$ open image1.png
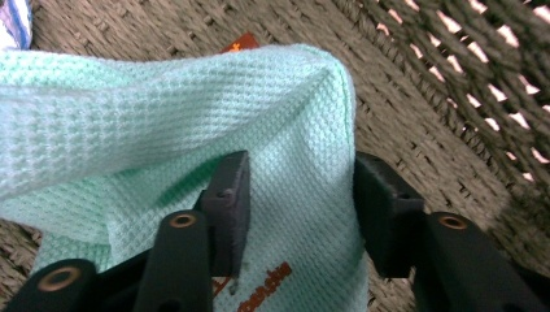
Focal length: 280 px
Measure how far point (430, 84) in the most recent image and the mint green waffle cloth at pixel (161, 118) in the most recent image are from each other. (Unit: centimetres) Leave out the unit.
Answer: 10.5
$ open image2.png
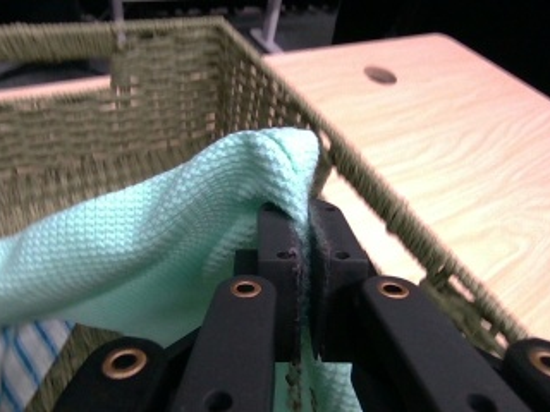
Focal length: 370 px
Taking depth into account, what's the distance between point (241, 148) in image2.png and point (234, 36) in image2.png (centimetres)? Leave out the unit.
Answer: 19.7
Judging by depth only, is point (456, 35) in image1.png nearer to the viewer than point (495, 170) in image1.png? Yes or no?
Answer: Yes.
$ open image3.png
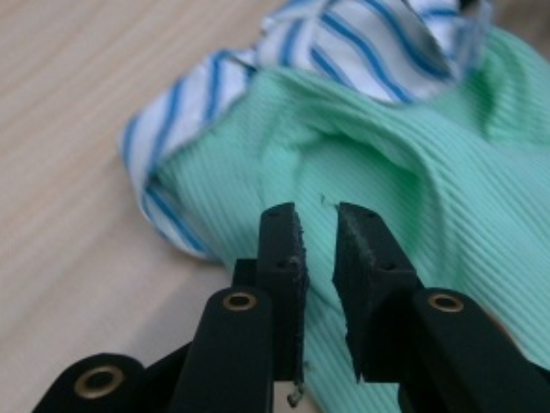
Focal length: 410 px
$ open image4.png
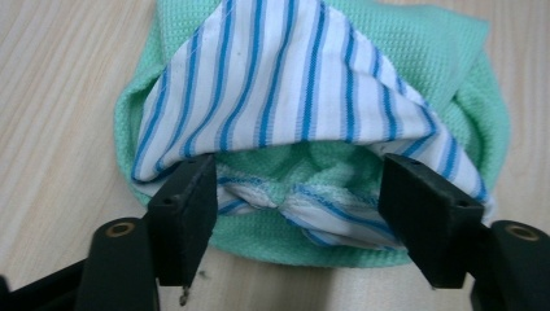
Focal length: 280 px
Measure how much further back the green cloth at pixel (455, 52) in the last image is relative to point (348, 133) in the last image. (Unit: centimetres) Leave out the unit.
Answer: 3.8
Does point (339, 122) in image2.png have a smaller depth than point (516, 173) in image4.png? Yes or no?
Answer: No.
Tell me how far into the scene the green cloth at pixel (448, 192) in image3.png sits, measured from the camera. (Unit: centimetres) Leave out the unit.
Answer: 11.6
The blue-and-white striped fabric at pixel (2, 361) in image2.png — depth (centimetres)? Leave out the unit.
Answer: 19.0
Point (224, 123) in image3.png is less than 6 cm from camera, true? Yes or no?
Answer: No.
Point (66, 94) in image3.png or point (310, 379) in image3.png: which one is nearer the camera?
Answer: point (310, 379) in image3.png
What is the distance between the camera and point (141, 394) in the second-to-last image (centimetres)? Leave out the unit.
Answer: 5.9
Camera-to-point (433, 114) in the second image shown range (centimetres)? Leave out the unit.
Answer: 49.0
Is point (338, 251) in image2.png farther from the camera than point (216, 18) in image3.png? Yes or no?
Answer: No.
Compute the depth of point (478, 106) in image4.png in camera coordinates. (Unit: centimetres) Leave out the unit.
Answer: 12.7
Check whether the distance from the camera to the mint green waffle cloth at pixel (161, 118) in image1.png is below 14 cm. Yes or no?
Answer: Yes.
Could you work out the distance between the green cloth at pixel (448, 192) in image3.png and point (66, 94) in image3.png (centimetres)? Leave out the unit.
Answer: 15.0
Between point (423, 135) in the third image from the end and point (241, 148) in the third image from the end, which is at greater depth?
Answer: point (423, 135) in the third image from the end
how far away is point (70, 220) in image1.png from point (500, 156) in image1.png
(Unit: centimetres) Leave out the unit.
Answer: 15.4
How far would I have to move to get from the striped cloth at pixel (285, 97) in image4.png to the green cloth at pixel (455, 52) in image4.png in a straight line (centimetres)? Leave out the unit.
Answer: 8.7
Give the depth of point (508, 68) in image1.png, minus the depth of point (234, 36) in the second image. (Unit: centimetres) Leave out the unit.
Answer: -18.9
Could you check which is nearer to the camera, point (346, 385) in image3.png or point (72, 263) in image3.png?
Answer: point (346, 385) in image3.png
